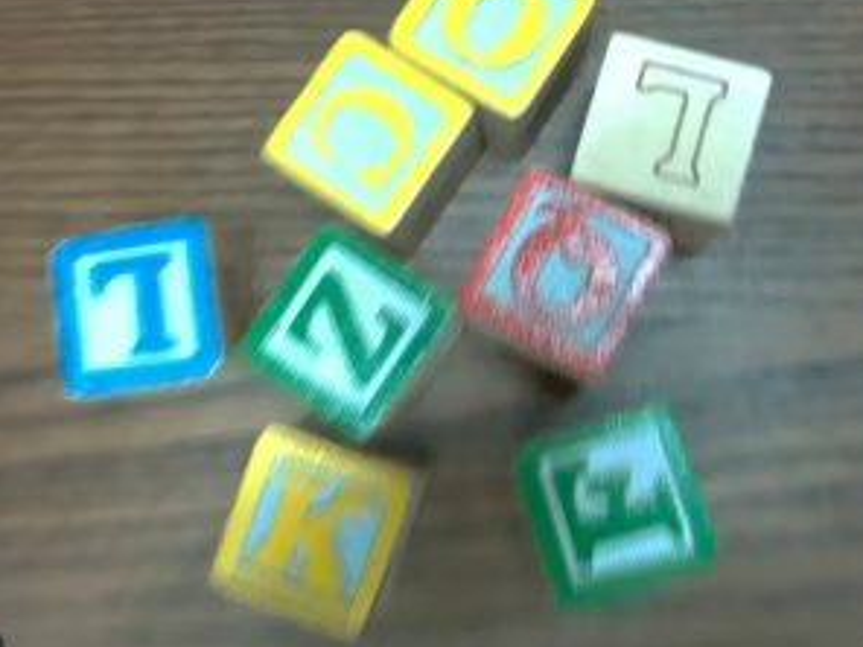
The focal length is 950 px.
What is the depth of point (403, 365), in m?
0.172
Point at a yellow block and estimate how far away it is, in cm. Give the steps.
Location: (325, 499)
Edge pixels: (285, 612), (343, 450)
Apparent size = √((343 − 285)² + (612 − 450)²) = 172 px
Actual size ≈ 3.1 cm
Depth = focal length × actual size / apparent size = 950 × 3.1 / 172 = 17.1 cm
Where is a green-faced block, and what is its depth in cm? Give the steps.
Location: (607, 479)
Edge pixels: (589, 426), (642, 586)
Apparent size = √((642 − 589)² + (586 − 426)²) = 169 px
Actual size ≈ 2.9 cm
Depth = focal length × actual size / apparent size = 950 × 2.9 / 169 = 16.3 cm
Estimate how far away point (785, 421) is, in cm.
19.3
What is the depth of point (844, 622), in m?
0.189
